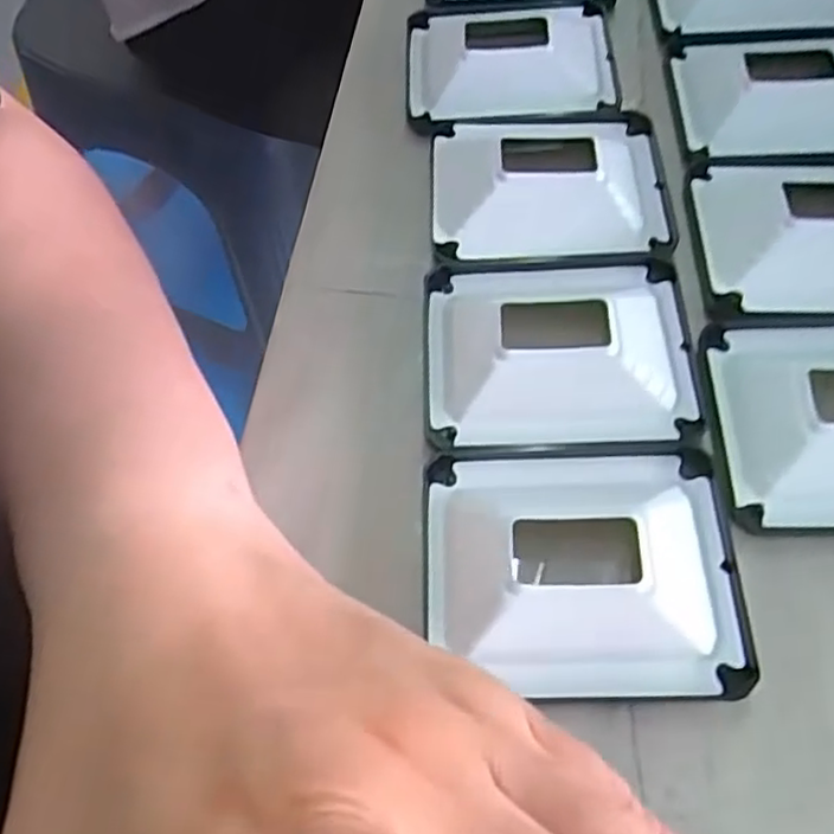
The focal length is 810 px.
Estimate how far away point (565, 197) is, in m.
0.270
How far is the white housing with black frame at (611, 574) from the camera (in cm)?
20.6
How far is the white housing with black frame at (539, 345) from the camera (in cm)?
24.2
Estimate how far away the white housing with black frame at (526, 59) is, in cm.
32.0
